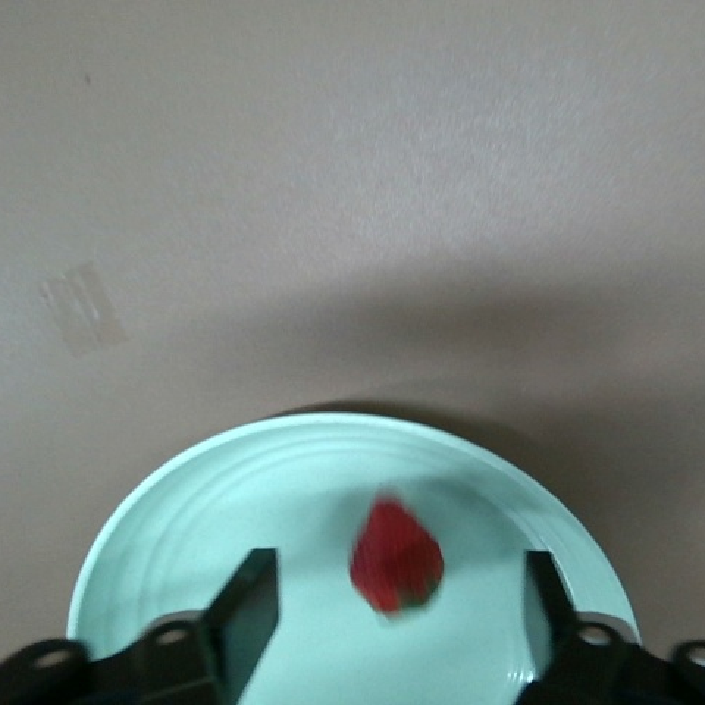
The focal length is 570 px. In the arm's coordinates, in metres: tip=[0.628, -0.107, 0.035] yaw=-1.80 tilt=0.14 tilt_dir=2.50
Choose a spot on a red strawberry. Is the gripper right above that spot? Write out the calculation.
Red strawberry: pixel (397, 566)
Spot straight below the gripper: (408, 534)
Offset right in the picture ≈ -0.003 m
Offset up in the picture ≈ -0.007 m
Picture right, in the arm's axes = (cos(yaw), sin(yaw)) = (cos(-1.80), sin(-1.80)) = (-0.227, -0.974)
Picture up, in the arm's axes = (-sin(yaw), cos(yaw)) = (0.974, -0.227)
Move = offset right × picture right + offset up × picture up = -0.003 × (-0.227, -0.974) + (-0.007) × (0.974, -0.227) = (-0.006, 0.005) m
Target = tip + move = (0.628, -0.107) + (-0.006, 0.005) = (0.622, -0.102) m
Distance to move = √((-0.006)² + 0.005²) = 0.008 m
Lined up (within 0.02 m)? 0.008 < 0.02, so yes
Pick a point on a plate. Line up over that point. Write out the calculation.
Plate: pixel (287, 483)
Spot straight below the gripper: (408, 534)
Offset right in the picture ≈ -0.044 m
Offset up in the picture ≈ 0.012 m
Picture right, in the arm's axes = (cos(yaw), sin(yaw)) = (cos(-1.80), sin(-1.80)) = (-0.227, -0.974)
Picture up, in the arm's axes = (-sin(yaw), cos(yaw)) = (0.974, -0.227)
Move = offset right × picture right + offset up × picture up = -0.044 × (-0.227, -0.974) + 0.012 × (0.974, -0.227) = (0.022, 0.040) m
Target = tip + move = (0.628, -0.107) + (0.022, 0.040) = (0.650, -0.067) m
Distance to move = √(0.022² + 0.040²) = 0.046 m
Lined up before the move (within 0.02 m)? 0.046 ≥ 0.02, so no
